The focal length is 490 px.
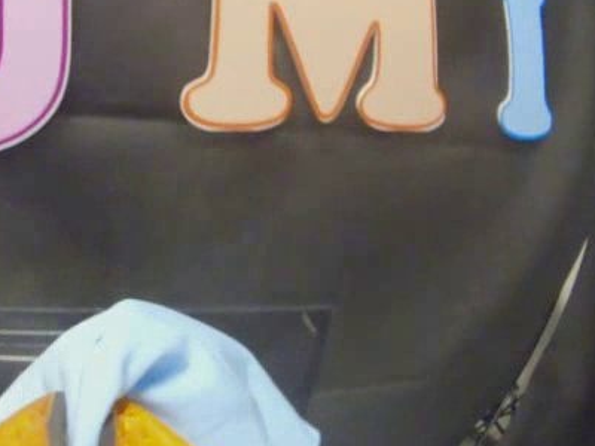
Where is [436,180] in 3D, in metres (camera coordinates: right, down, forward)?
(0.174, -0.054, 0.579)

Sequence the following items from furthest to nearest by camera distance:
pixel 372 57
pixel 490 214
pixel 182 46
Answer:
pixel 490 214 → pixel 372 57 → pixel 182 46

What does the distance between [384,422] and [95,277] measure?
0.525 metres

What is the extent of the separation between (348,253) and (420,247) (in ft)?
0.349

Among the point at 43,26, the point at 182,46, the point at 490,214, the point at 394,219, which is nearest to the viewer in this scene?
the point at 43,26

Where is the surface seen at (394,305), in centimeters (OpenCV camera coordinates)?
(13.2, 11.7, 61.6)

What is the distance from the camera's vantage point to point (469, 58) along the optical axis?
0.552 metres

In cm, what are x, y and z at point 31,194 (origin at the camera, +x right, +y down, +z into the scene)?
(-24.1, -3.1, 39.8)

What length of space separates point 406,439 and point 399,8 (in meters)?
0.723

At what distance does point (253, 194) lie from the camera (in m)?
0.485

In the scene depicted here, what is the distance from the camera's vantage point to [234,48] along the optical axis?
0.423m

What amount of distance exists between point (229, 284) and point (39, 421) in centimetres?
40.8

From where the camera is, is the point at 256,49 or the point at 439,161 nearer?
the point at 256,49

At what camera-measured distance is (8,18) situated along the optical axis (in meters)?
0.337

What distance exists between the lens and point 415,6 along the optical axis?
49.4cm

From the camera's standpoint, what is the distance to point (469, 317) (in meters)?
0.691

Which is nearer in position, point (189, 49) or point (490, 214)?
point (189, 49)

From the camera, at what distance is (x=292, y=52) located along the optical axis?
1.463 feet

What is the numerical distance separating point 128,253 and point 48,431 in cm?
37.3

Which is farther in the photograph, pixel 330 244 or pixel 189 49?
pixel 330 244

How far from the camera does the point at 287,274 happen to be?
0.534 metres

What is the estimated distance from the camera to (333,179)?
0.517 meters

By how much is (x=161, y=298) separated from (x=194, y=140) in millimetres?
188
